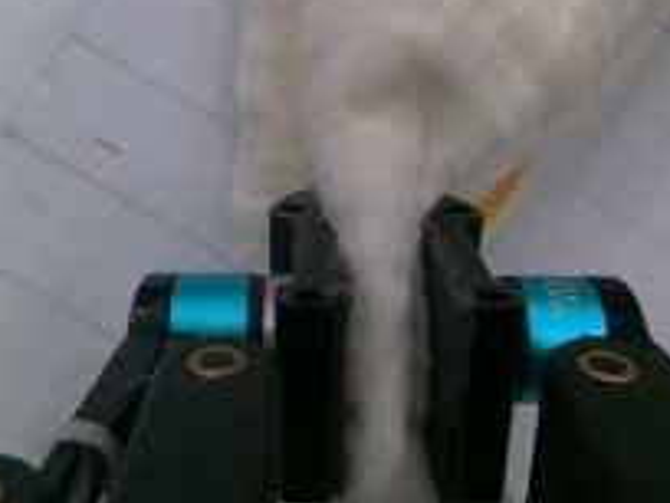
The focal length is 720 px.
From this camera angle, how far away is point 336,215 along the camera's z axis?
0.09 metres

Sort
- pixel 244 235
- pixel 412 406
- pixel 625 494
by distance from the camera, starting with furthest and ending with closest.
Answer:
pixel 244 235, pixel 412 406, pixel 625 494

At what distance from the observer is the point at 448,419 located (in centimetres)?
8.0

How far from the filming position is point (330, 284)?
0.07 meters

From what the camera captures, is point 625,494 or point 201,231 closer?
point 625,494

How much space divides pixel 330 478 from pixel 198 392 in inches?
0.93

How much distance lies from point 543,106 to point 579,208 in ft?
0.12

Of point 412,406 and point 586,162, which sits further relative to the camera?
point 586,162

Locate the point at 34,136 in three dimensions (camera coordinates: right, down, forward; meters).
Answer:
(-0.050, -0.019, 0.115)

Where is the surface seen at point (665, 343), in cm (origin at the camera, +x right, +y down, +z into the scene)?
(5.4, 1.5, 12.1)

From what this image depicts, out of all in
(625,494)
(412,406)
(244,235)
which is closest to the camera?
(625,494)

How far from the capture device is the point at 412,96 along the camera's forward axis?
0.09 metres

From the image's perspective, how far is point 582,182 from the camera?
124 mm

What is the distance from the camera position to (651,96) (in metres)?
0.13

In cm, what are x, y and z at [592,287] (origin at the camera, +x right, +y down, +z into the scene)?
(2.8, 0.4, 7.9)

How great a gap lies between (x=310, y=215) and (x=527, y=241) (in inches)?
1.86

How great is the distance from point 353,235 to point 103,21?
6.6 centimetres

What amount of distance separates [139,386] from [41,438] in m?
0.04

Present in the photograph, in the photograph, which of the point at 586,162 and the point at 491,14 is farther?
the point at 586,162

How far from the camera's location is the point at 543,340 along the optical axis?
7.5cm

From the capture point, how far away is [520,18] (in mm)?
87

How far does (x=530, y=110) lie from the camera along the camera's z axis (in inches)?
3.58
